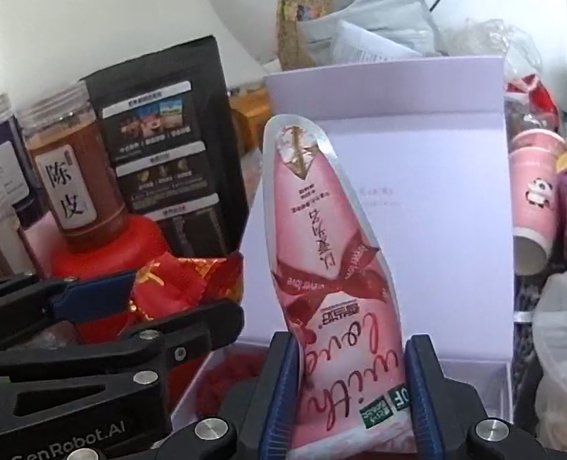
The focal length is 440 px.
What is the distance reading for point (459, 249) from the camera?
29.8cm

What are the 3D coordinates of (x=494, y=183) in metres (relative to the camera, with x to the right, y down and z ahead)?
(0.163, -0.037, 0.312)

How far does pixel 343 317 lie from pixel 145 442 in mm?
66

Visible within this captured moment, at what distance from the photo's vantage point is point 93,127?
0.951ft

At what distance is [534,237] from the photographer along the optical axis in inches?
14.21

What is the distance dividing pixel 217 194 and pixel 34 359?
288 mm

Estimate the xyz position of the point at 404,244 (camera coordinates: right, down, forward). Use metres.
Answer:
(0.090, 0.011, 0.317)

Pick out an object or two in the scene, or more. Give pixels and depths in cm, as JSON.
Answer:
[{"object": "pink sachet", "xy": [337, 285], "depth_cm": 12.5}, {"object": "red packet", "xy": [181, 282], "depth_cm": 17.4}]

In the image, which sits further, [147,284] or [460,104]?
[460,104]

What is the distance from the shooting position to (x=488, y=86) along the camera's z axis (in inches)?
13.16

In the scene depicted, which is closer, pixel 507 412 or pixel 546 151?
pixel 507 412

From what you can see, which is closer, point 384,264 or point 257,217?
point 384,264

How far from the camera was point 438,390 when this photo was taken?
86 mm

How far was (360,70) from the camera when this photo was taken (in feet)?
1.205

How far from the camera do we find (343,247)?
0.435 ft

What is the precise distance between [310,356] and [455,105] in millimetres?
318

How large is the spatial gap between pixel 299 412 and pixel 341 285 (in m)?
0.039

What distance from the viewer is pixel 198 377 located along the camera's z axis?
309 mm
